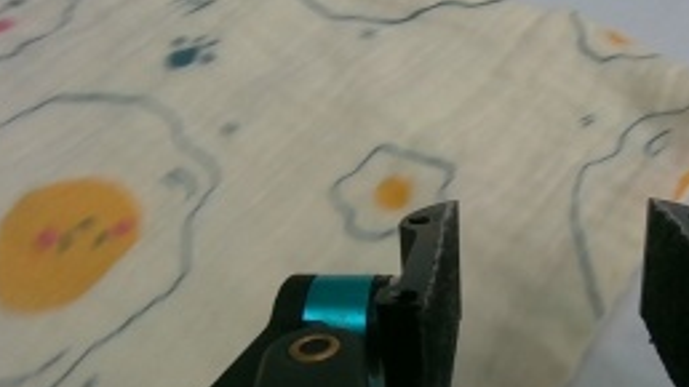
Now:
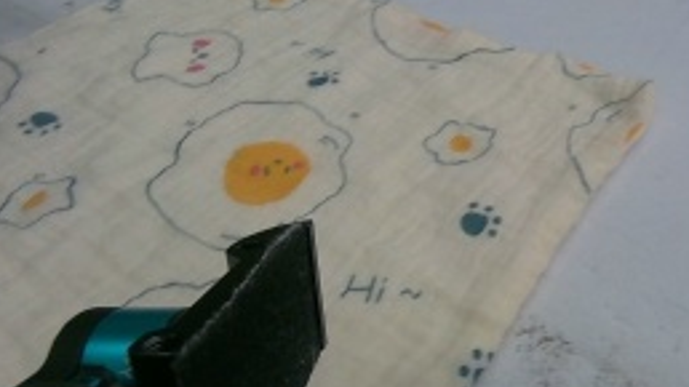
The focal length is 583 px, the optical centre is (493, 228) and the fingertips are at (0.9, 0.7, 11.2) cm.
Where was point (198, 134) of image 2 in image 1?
out of view
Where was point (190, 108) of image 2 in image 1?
out of view
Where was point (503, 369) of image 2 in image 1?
out of view
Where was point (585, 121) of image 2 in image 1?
[607, 151]
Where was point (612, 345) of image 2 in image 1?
out of view
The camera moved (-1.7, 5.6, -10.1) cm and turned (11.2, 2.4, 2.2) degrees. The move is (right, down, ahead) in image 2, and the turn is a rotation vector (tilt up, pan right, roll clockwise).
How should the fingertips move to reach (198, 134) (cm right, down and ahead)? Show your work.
Same point in image 1: out of view, so can't triangulate
Estimated depth ≈ 24.6 cm
Right of the camera = (x - centre x) · depth / focal length = (198 - 493) · 24.6 / 583 = -12.4 cm
Down from the camera = (y - centre y) · depth / focal length = (134 - 228) · 24.6 / 583 = -4.0 cm
Offset = (right, down, depth) - fingertips = (-12.4, -4.0, 24.6) - (0.9, 0.7, 11.2) = (-13.3, -4.7, 13.4) cm
Between the fingers? no
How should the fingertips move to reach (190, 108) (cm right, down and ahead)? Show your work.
Same point in image 1: out of view, so can't triangulate
Estimated depth ≈ 25.8 cm
Right of the camera = (x - centre x) · depth / focal length = (190 - 493) · 25.8 / 583 = -13.4 cm
Down from the camera = (y - centre y) · depth / focal length = (108 - 228) · 25.8 / 583 = -5.3 cm
Offset = (right, down, depth) - fingertips = (-13.4, -5.3, 25.8) - (0.9, 0.7, 11.2) = (-14.3, -6.0, 14.6) cm
Between the fingers? no
